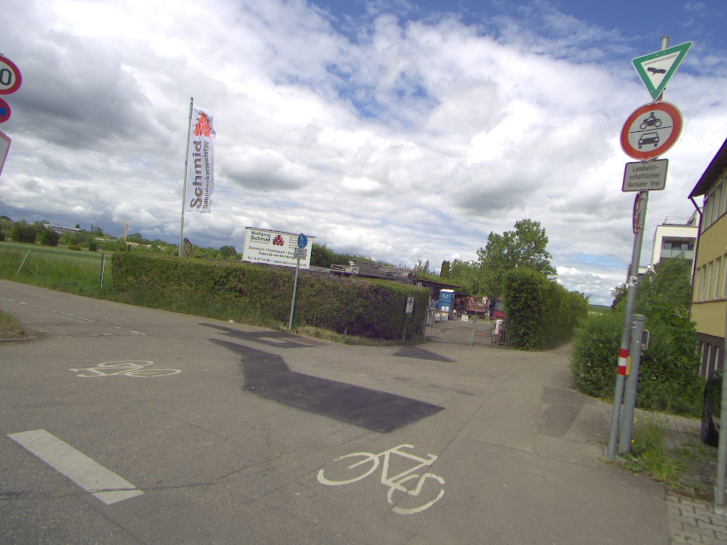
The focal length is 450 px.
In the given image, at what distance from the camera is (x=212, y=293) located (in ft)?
50.2

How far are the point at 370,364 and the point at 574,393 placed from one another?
13.8ft

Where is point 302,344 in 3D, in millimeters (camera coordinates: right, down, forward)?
(-1580, 1802, 11633)

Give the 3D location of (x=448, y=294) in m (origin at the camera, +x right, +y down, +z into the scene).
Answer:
(7.58, 1.86, 39.94)

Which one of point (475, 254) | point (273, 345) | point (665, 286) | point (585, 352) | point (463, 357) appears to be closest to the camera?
point (585, 352)

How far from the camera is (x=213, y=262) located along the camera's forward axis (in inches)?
670

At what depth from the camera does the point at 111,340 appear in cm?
842

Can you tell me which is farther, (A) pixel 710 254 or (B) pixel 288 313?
(A) pixel 710 254

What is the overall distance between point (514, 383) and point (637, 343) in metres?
4.66

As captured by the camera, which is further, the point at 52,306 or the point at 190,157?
the point at 190,157

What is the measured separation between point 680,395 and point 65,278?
26.6m

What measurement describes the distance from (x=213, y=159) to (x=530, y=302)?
14522mm

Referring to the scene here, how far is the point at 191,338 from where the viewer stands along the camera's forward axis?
10078mm

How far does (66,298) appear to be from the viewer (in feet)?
55.5

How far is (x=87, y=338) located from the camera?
8.62m

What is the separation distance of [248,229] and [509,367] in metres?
11.0

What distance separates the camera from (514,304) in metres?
20.1

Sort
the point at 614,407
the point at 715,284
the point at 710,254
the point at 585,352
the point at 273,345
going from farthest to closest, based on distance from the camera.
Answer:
the point at 710,254
the point at 715,284
the point at 273,345
the point at 585,352
the point at 614,407

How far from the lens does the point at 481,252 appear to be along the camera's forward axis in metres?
56.1

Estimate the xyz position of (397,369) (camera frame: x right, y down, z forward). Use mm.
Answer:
(717, 1936, 9281)

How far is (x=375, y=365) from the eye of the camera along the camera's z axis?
9311mm

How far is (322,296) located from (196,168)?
8.47 metres

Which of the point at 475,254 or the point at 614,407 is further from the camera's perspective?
the point at 475,254
